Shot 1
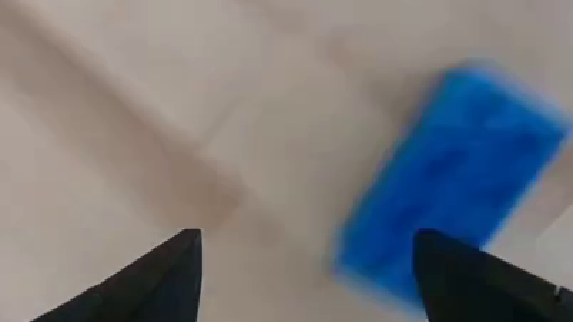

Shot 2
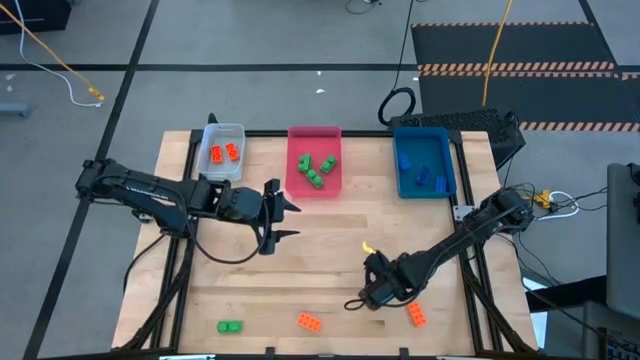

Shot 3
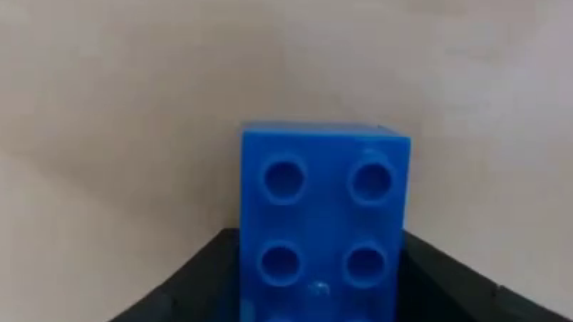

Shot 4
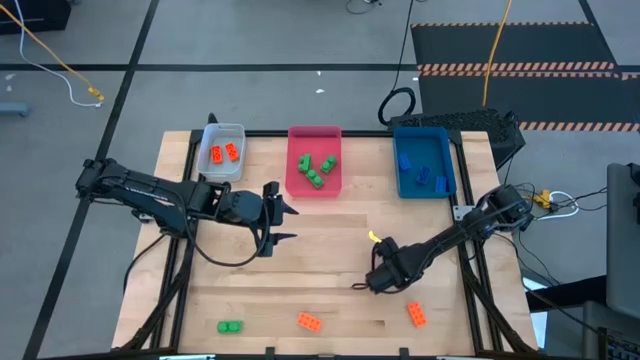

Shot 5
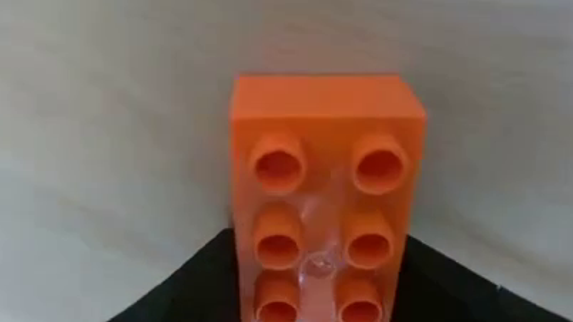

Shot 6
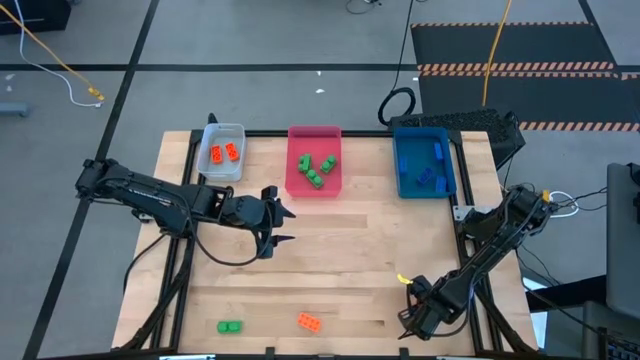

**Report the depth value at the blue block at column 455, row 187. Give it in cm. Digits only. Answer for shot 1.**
12.0

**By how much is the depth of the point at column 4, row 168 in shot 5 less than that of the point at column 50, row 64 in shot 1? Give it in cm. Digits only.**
4.1

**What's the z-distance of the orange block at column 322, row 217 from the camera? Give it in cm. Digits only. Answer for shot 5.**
8.1

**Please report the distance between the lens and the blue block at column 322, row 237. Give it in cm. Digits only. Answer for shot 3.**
8.5

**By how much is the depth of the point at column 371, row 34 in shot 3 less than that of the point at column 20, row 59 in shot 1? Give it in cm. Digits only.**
4.0

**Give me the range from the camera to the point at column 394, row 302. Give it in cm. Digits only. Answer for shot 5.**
9.1

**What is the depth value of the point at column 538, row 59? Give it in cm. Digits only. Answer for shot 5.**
8.2

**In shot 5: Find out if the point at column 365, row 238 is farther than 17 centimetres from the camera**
No

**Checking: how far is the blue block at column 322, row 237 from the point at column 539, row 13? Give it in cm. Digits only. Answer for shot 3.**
6.6

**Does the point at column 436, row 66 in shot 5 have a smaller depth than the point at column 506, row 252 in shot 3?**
Yes

